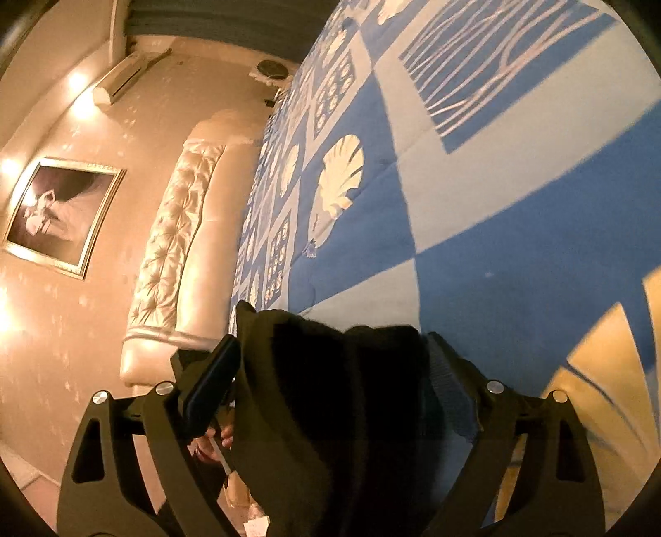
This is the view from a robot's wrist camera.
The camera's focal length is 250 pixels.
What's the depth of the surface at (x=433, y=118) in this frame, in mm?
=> 130 mm
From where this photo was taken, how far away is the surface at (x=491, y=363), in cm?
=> 7.9 cm
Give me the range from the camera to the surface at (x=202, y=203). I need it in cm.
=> 129.1 cm
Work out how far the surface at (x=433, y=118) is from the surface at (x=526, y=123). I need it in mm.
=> 69 mm
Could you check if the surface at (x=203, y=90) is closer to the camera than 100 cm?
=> no
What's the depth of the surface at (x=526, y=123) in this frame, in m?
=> 0.072 m
